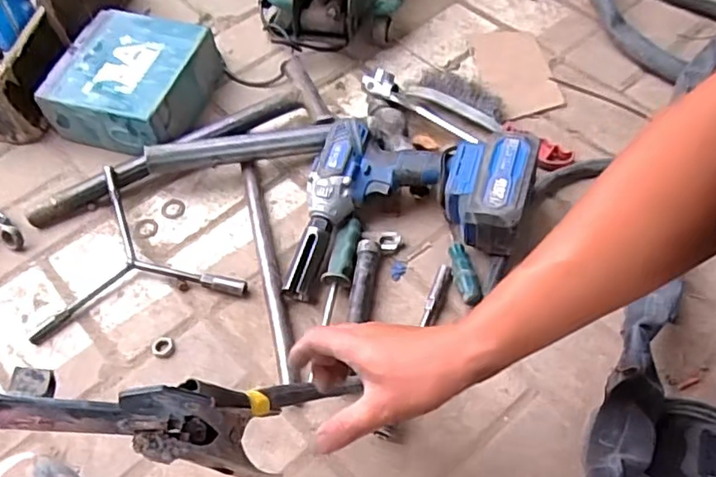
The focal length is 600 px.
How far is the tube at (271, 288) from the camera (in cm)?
66.2
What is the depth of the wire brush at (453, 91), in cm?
76.3
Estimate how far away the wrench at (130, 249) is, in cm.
67.3
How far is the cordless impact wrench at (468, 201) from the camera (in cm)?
63.8
